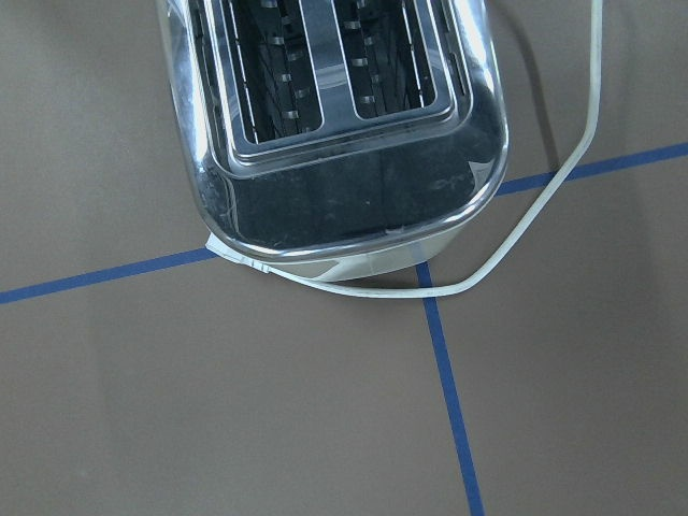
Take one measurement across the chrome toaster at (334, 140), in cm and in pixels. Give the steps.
Real size ≈ 14.8 cm
Opposite edges: (182, 140), (506, 140)
Apparent size = 506 − 182 = 324 px
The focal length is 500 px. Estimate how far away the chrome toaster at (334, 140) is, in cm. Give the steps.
Depth = focal length × real size / apparent size = 500 × 14.8 / 324 = 22.8 cm
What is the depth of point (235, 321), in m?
0.403
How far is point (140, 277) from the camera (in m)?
0.414
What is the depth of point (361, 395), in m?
0.389
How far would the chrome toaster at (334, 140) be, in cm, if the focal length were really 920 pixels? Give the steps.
Depth = focal length × real size / apparent size = 920 × 14.8 / 324 = 42.0 cm
